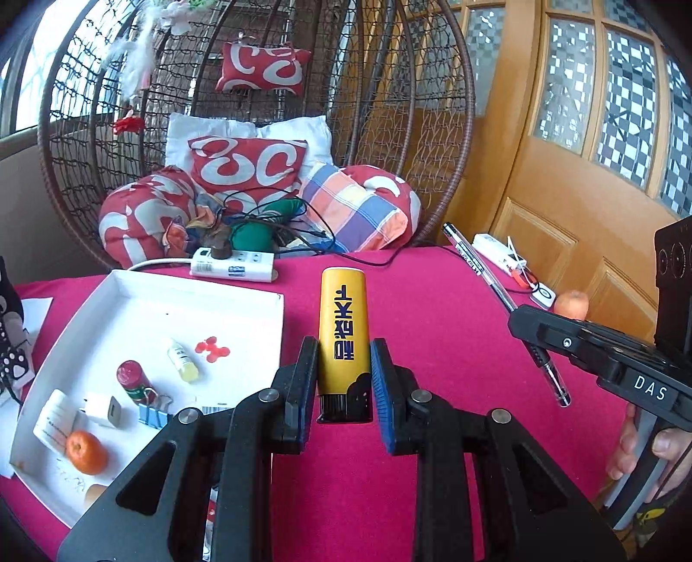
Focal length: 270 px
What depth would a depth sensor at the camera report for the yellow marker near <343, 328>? It's about 120 mm away.
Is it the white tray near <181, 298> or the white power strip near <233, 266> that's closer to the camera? The white tray is nearer the lens.
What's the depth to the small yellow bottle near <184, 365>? Close to 218 mm.
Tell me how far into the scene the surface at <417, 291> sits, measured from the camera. About 442 mm.
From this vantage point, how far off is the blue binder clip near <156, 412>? 171 mm, roughly.
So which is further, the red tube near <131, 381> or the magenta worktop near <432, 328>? The magenta worktop is more distant.
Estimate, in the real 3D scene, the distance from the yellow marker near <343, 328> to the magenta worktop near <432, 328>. It comes to 288 mm.
